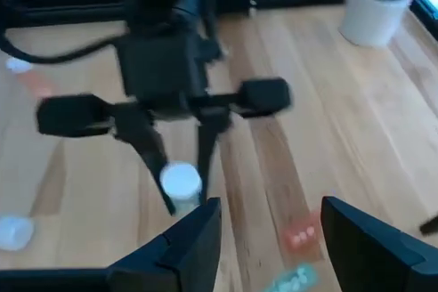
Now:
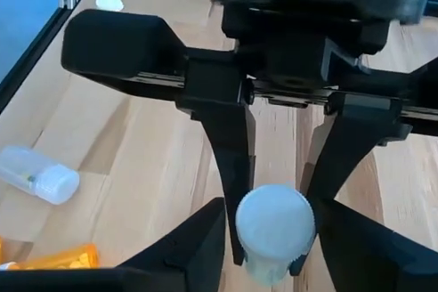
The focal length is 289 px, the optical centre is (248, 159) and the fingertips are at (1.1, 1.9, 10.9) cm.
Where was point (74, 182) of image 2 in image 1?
[29, 227]
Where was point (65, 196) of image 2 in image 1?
[22, 240]
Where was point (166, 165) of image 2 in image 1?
[111, 190]
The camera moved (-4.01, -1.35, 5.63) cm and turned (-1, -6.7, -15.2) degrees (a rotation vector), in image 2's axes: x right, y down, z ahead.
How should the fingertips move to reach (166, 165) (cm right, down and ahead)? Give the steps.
In image 1: (111, 190)
Lens distortion: small, but the parallax is too slight for a reliable depth
Depth ≈ 28.7 cm
Right of the camera = (x - centre x) · depth / focal length = (166 - 248) · 28.7 / 289 = -8.1 cm
Down from the camera = (y - centre y) · depth / focal length = (165 - 159) · 28.7 / 289 = 0.6 cm
Offset = (right, down, depth) - fingertips = (-8.1, 0.6, 28.7) - (1.1, 1.9, 10.9) = (-9.2, -1.3, 17.8) cm
Would closing now pinch that exact spot? no
